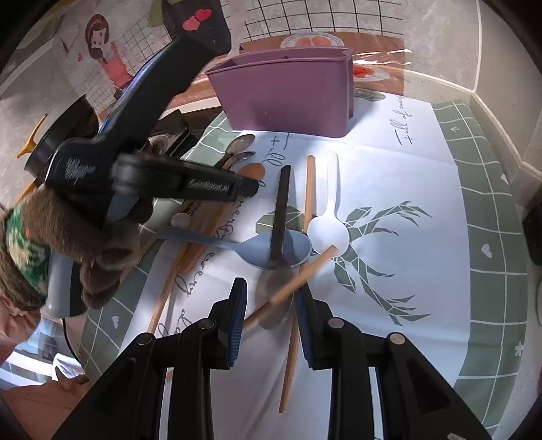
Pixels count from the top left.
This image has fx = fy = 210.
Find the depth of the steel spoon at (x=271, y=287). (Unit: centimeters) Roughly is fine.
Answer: 16 cm.
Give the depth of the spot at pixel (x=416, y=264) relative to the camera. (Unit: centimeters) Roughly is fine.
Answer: 14 cm.
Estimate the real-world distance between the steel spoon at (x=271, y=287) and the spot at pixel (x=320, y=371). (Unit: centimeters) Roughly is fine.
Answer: 7 cm.
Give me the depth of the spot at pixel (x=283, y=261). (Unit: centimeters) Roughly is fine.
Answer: 16 cm.
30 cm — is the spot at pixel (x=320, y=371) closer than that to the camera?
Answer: Yes.
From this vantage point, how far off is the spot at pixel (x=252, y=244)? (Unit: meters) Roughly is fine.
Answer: 0.18 m.
